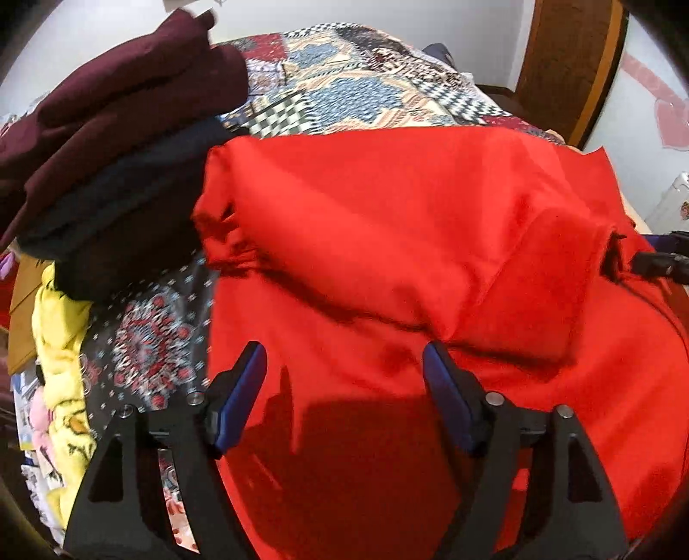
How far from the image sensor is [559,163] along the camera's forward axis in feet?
0.59

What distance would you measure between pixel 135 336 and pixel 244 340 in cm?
11.9

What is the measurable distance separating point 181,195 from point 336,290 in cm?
17.0

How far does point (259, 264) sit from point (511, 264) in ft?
0.54

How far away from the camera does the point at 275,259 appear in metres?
0.16

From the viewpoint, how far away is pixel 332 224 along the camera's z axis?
0.15 meters

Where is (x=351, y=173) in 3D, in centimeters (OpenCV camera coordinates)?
(0.4, -7.4, 17.9)

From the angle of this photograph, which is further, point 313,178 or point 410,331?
point 313,178

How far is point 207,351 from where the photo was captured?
0.18 m

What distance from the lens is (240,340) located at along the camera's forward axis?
15.4 centimetres

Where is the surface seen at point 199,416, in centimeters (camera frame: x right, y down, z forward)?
(-4.5, 4.3, 6.4)

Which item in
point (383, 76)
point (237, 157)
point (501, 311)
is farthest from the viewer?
point (383, 76)

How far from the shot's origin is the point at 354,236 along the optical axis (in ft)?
0.48

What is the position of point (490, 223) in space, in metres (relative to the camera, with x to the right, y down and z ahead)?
(0.096, -0.035, 0.152)

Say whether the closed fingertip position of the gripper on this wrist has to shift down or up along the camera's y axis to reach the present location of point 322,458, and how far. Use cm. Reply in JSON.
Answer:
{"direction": "down", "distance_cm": 5.7}

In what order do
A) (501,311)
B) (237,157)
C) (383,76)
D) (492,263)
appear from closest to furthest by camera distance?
(501,311)
(492,263)
(237,157)
(383,76)

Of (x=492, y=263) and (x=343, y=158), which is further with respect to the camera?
(x=343, y=158)

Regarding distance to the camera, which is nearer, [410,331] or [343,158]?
[410,331]

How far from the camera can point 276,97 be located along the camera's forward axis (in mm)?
320

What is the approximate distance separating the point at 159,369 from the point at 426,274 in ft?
0.68

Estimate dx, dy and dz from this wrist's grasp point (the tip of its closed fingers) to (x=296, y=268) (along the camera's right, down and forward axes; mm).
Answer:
(-28, -40, 23)

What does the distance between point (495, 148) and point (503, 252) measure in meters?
0.10

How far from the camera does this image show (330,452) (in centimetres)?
11.2

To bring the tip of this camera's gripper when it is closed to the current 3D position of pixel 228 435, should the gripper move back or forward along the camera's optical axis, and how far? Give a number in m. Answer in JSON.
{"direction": "back", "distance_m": 0.067}

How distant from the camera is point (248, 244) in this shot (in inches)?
6.86

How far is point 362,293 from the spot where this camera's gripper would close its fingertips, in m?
0.03

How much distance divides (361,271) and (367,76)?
333mm
